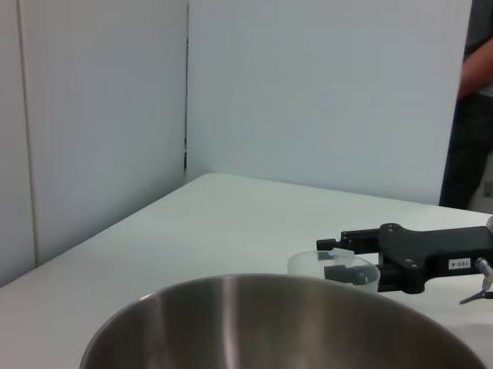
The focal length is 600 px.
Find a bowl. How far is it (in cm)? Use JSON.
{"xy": [289, 357], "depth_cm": 41.5}
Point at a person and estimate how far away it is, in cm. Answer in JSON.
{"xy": [487, 82], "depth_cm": 148.9}
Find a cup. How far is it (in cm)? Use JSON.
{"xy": [358, 277], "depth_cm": 47.9}
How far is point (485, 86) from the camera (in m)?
1.504
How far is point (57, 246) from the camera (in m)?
0.677
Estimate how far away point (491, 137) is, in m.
1.478
